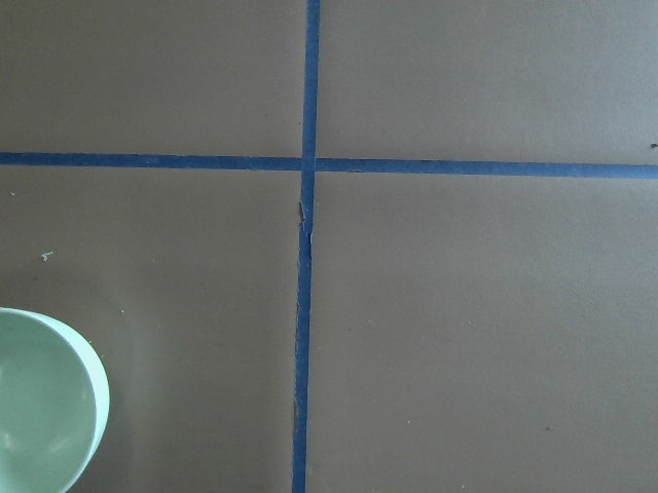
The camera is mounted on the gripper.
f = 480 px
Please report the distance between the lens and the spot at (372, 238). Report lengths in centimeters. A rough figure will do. Roughly 36cm
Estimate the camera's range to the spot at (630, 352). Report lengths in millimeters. Roughly 354mm
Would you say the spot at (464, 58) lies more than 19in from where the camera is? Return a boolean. False
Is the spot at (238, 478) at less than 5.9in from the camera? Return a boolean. False
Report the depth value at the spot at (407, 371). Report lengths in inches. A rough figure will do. Roughly 14in
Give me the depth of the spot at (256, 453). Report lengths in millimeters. Roughly 359mm
